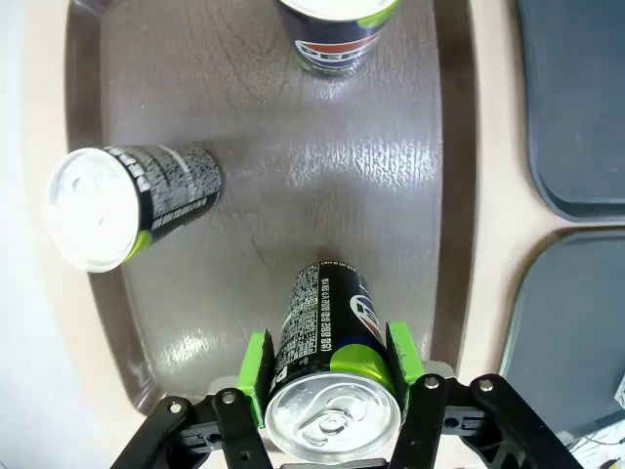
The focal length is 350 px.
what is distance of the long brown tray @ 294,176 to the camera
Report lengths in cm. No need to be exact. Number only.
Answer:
23
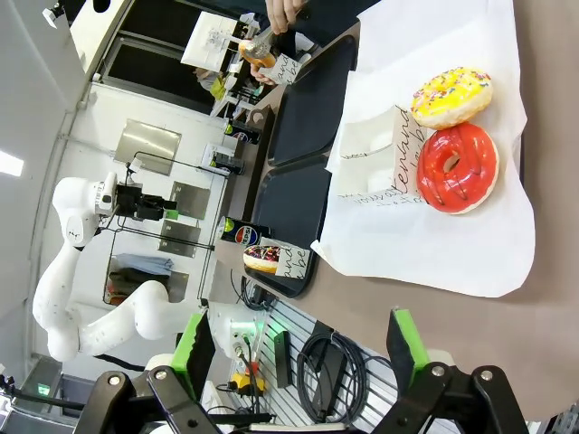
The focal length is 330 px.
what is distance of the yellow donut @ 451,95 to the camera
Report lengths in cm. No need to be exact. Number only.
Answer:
26
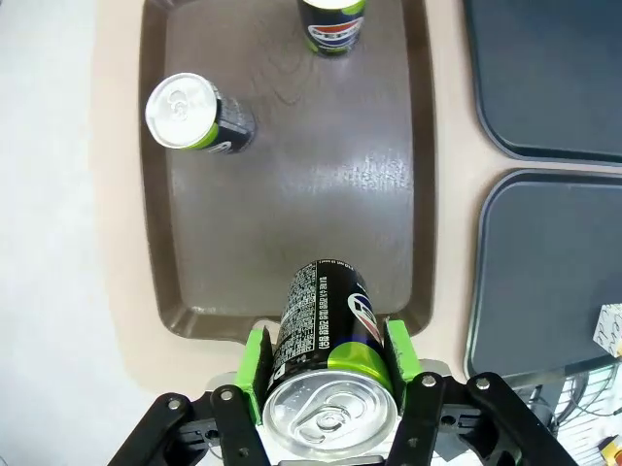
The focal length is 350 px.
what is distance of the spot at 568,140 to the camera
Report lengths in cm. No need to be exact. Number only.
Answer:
30
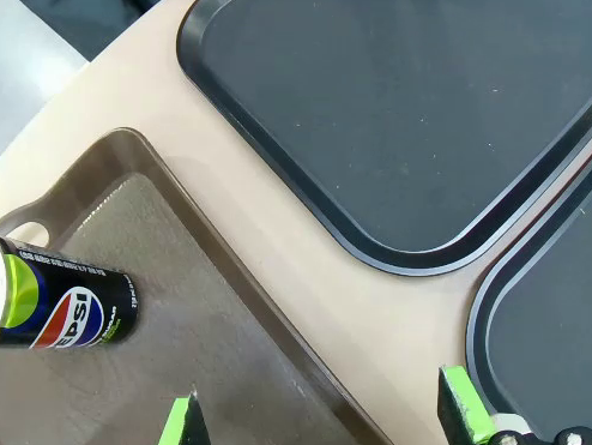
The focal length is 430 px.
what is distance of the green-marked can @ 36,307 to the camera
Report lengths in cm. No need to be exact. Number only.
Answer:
16
